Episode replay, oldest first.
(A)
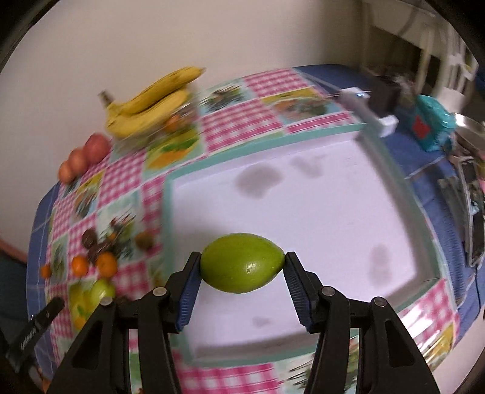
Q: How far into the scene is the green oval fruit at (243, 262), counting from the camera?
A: 9.7cm.
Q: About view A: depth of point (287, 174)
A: 22.6cm.
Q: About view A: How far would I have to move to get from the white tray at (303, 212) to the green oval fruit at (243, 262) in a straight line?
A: 12.6cm.
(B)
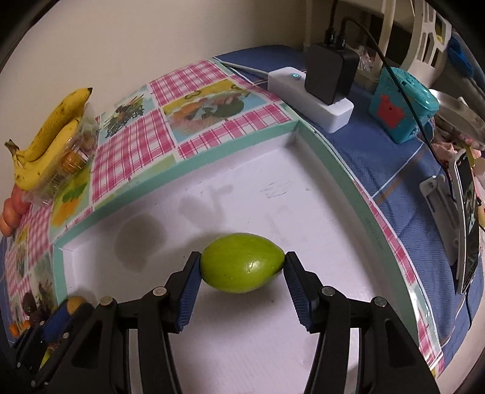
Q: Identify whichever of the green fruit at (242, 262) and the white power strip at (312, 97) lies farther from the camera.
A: The white power strip.
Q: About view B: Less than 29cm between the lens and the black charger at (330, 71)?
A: Yep.
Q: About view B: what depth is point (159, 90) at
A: 25.6cm.
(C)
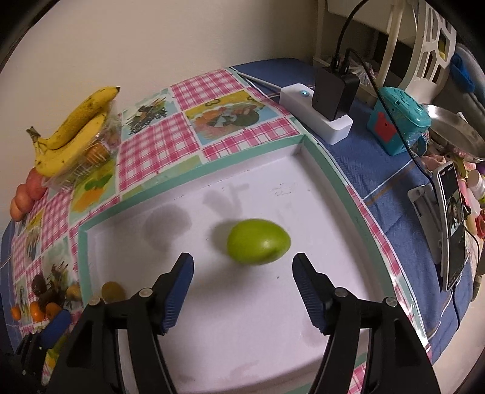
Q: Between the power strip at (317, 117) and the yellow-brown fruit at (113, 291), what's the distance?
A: 31.4cm.
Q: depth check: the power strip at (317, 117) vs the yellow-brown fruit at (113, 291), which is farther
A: The power strip.
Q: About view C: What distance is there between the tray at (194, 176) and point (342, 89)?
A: 19.0cm.
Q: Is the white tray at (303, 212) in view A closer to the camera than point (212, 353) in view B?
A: Nope.
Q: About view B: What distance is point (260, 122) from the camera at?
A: 18.2cm.
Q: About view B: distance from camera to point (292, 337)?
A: 10.9cm.
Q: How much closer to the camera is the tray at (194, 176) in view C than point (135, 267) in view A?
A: 3.6cm.
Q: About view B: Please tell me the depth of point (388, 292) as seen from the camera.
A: 10.2cm.
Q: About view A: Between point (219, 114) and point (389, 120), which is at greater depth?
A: Point (219, 114).
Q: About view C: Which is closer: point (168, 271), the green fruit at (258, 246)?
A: The green fruit at (258, 246).
